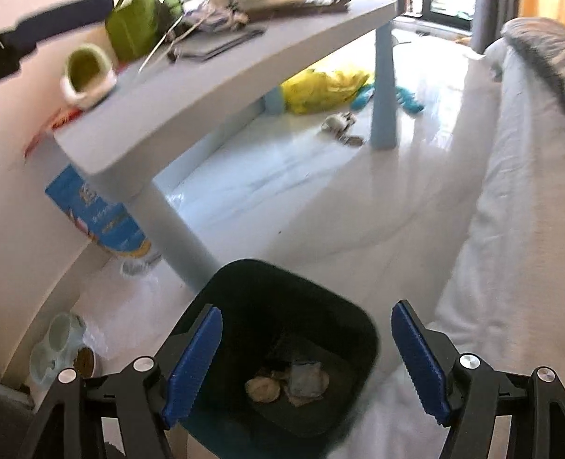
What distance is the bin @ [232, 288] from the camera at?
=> 373 millimetres
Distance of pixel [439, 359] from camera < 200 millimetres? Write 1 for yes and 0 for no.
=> 1
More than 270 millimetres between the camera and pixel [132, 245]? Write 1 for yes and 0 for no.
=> 1
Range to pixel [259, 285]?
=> 386 millimetres
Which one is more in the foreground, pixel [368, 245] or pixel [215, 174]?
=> pixel [368, 245]
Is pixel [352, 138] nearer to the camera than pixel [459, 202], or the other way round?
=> pixel [459, 202]
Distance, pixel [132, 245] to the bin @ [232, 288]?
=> 452 millimetres
